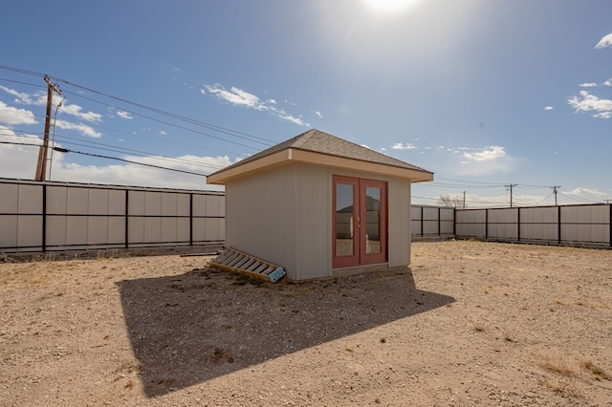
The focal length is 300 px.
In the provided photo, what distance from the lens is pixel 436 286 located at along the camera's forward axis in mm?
6582

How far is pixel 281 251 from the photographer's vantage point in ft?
22.7

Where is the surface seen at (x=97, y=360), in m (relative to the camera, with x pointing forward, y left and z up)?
(3.07, 2.13, -1.60)

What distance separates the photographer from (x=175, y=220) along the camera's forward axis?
1366cm

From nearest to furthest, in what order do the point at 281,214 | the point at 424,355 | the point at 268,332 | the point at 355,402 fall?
the point at 355,402
the point at 424,355
the point at 268,332
the point at 281,214

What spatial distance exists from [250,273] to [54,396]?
474cm

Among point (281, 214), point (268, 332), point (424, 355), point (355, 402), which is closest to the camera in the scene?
point (355, 402)

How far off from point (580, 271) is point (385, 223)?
569cm

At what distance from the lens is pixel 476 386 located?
8.71ft

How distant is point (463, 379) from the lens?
2770 mm

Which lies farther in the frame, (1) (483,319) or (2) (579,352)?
(1) (483,319)

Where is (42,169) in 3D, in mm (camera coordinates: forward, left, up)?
(14336, 12526, 1614)

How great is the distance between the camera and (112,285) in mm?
6207

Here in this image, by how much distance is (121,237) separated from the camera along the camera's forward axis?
1240 cm

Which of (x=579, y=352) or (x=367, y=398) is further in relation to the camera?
(x=579, y=352)

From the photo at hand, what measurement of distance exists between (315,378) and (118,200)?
1249 centimetres

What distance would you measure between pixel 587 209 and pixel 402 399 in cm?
2046

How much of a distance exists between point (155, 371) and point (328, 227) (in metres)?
4.64

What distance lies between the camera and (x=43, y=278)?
6.80 m

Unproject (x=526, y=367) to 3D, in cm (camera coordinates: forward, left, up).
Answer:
(300, -219, -163)

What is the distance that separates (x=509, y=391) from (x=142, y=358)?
3499 millimetres

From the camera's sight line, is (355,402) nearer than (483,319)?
Yes

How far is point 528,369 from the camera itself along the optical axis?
296cm
